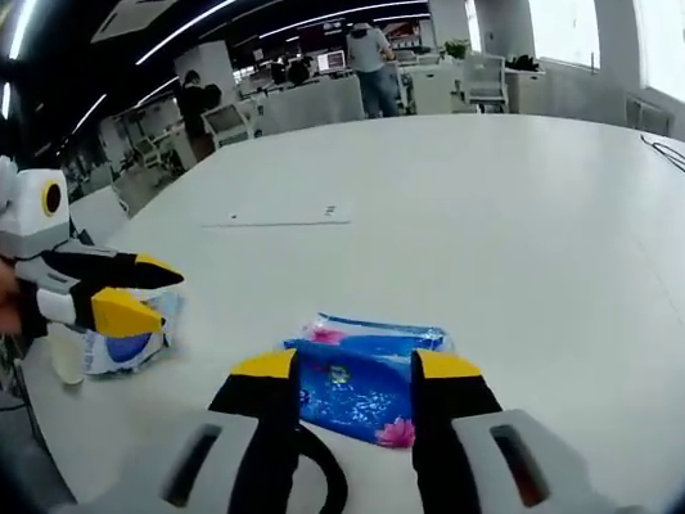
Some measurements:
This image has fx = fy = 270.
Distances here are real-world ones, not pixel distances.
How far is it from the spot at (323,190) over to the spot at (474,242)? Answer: 29.0 cm
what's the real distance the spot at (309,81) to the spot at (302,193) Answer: 215.9 cm
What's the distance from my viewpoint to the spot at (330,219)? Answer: 41.1 cm
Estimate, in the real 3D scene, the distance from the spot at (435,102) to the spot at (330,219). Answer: 271.9 cm
